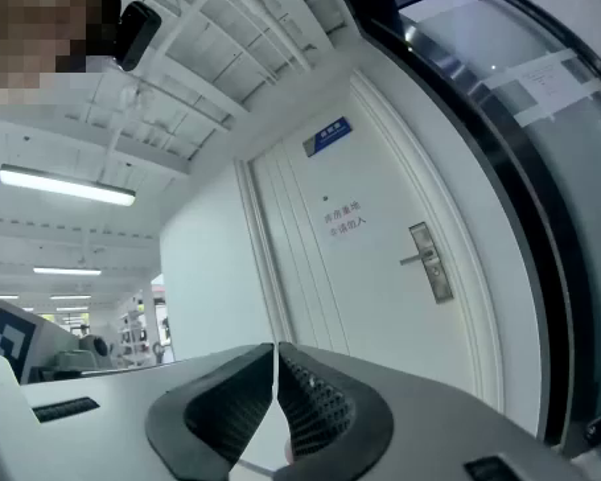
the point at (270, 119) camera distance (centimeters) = 127.1
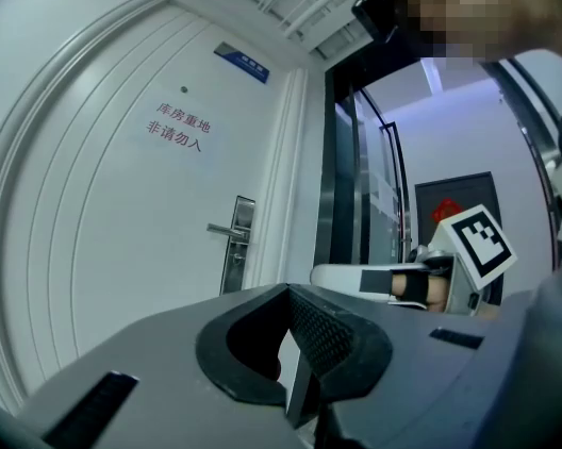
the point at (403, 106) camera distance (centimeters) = 280.3
